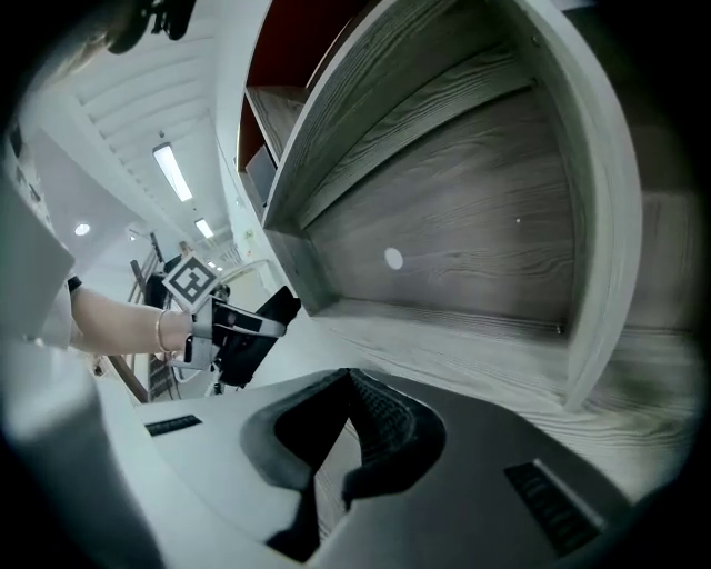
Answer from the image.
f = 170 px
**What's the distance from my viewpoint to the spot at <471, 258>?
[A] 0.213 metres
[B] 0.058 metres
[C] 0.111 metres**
A

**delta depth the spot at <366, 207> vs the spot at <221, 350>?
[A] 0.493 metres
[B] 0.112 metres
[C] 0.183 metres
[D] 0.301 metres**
B

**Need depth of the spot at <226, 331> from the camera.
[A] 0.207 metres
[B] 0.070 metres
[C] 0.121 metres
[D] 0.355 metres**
A

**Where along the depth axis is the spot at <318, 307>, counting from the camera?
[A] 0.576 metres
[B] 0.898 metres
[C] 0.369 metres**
A

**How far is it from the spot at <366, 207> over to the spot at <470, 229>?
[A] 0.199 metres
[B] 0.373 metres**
A

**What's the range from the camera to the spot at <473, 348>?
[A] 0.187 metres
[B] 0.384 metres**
A

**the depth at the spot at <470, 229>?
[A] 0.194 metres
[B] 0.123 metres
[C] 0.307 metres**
A

